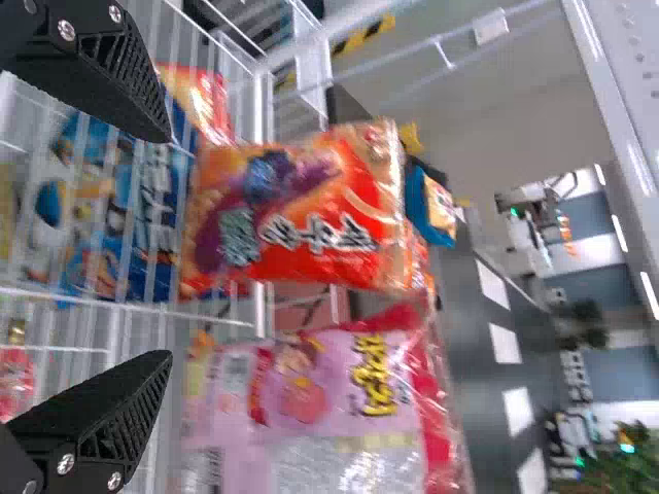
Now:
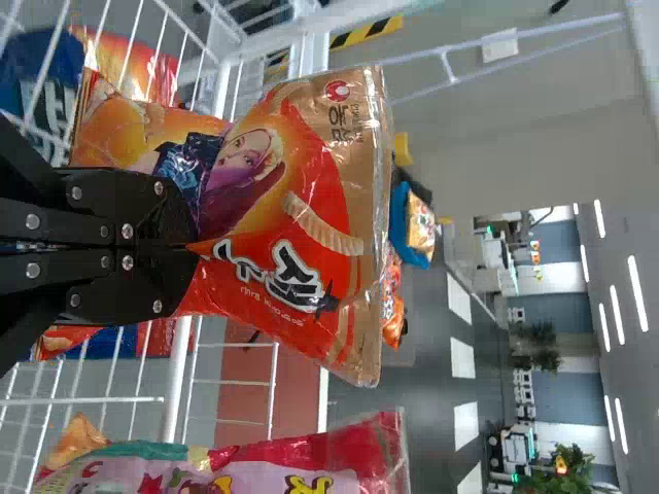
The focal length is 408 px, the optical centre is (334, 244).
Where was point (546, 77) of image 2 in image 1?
[539, 49]
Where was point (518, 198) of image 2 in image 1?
[532, 169]
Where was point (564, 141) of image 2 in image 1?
[567, 106]
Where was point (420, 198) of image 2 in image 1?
[435, 180]
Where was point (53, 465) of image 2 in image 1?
[193, 353]
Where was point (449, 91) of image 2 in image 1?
[449, 77]
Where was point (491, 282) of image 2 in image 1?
[524, 264]
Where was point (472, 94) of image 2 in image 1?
[470, 76]
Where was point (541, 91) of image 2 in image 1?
[536, 62]
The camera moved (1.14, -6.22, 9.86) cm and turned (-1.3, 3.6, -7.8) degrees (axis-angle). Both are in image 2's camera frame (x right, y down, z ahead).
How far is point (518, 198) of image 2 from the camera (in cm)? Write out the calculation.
Same point in image 1: (532, 169)
Lens distortion: small
With the camera's turn undone = (532, 169) rotated by (1.3, -3.6, 7.8) degrees = (511, 187)
Shift in y = 187 - 198 = -11 px
Pixels from centre = 187 - 244 = -57 px
Depth = (focal length * move down - pixels from centre * move ahead) / shift = (408 * (-6.22) - (-57) * 9.86) / (-11) = (-2537.76 - (-562.02)) / (-11) = -1975.74 / (-11) = 179.6 cm
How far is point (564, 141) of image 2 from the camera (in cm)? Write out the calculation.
Same point in image 1: (567, 106)
Lens distortion: small
With the camera's turn undone = (567, 106) rotated by (1.3, -3.6, 7.8) degrees = (552, 131)
Shift in x = 552 - 564 = -12 px
Pixels from centre = 552 - 334 = 218 px
Depth = (focal length * move right - pixels from centre * move ahead) / shift = (408 * 1.14 - 218 * 9.86) / (-12) = (465.12 - 2149.48) / (-12) = -1684.36 / (-12) = 140.4 cm
